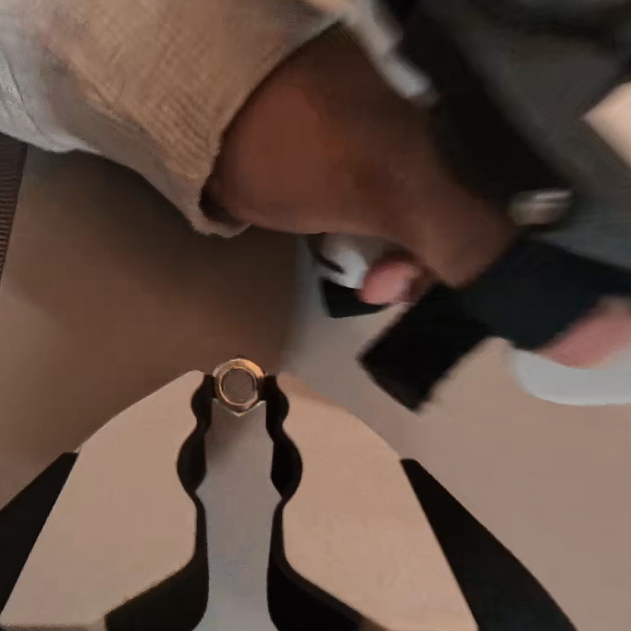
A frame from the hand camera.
Q: Please compare the spot at pixel 579,254 and the spot at pixel 421,526 and say which is nearer to the camera.
A: The spot at pixel 421,526.
Q: Estimate depth: the spot at pixel 469,340.
A: 5.1 inches.
Q: Let me know the depth of the spot at pixel 394,530.
A: 3.0 inches.
Q: I want to know how far the spot at pixel 328,305 is from the camera.
A: 7.7 inches.
Q: Find the depth of the spot at pixel 566,235.
A: 3.5 inches.
